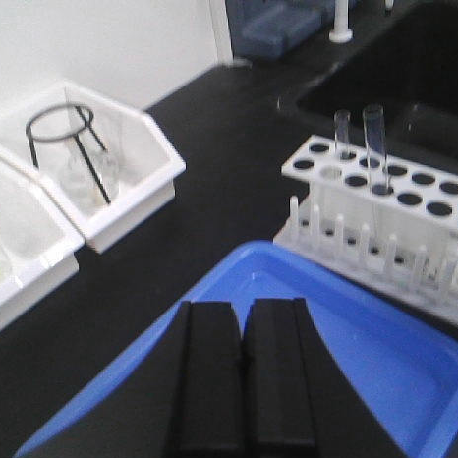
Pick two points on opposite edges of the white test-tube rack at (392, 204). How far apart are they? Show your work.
Real size ≈ 13.5 cm
Edges: (359, 281), (411, 162)
Size in the image = √((411 − 359)² + (281 − 162)²) = 130 px
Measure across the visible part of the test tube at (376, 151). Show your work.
Real size ≈ 8.9 cm
Edges: (371, 104), (381, 194)
Size in the image = √((381 − 371)² + (194 − 104)²) = 91 px
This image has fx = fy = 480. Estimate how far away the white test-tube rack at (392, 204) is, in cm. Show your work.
Distance from the camera = focal length × real size / size in the image = 480 × 13.5 / 130 = 49.8 cm
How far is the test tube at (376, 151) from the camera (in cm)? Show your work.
Distance from the camera = focal length × real size / size in the image = 480 × 8.9 / 91 = 46.9 cm
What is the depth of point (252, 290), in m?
0.523
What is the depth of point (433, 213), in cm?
44.3
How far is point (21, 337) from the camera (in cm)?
51.8
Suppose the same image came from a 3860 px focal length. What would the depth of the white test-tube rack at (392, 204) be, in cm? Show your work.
Distance from the camera = focal length × real size / size in the image = 3860 × 13.5 / 130 = 400.8 cm
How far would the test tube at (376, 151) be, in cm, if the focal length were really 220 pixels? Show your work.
Distance from the camera = focal length × real size / size in the image = 220 × 8.9 / 91 = 21.5 cm
